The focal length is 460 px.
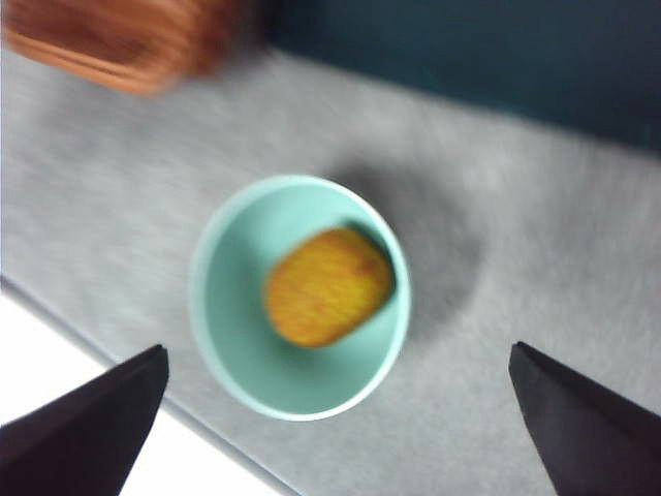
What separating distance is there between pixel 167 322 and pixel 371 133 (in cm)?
19.4

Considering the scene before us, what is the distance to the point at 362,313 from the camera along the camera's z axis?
0.233 meters

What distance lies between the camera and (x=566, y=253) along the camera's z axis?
0.232 m

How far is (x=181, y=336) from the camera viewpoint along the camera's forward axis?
326 mm

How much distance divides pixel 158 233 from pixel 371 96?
7.13 inches

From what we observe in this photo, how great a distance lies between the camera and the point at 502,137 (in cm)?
24.8

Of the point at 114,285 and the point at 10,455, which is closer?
the point at 10,455

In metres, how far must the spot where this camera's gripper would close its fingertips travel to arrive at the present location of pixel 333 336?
0.117

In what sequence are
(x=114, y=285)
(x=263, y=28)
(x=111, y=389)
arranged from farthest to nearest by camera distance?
(x=114, y=285)
(x=263, y=28)
(x=111, y=389)

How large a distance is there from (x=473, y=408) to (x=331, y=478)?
0.097m

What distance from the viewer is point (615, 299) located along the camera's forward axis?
223 millimetres

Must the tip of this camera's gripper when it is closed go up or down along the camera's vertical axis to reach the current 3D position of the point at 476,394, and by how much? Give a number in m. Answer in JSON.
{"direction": "down", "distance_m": 0.048}

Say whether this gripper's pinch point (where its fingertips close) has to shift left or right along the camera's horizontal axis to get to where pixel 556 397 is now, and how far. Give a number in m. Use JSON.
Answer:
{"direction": "right", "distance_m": 0.045}

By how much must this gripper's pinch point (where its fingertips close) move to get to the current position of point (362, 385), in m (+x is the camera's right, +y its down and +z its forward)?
(0.010, 0.035, 0.093)

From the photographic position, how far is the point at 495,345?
0.797 ft

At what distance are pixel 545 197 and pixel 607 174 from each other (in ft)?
0.096

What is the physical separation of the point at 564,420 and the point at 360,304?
0.456 feet

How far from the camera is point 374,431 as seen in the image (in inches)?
10.53

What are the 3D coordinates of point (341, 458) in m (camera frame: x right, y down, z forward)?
(0.001, 0.125, 0.275)

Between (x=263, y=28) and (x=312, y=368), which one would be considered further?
(x=263, y=28)

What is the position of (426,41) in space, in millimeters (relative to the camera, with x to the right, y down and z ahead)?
(50, -117, 267)

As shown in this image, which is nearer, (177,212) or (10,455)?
(10,455)

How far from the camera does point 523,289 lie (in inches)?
9.42

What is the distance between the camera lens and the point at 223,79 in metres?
0.326

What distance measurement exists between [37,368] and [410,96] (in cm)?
36.7

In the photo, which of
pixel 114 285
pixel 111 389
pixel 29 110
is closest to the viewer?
pixel 111 389

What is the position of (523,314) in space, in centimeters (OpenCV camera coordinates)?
(9.4, 3.5, 23.8)
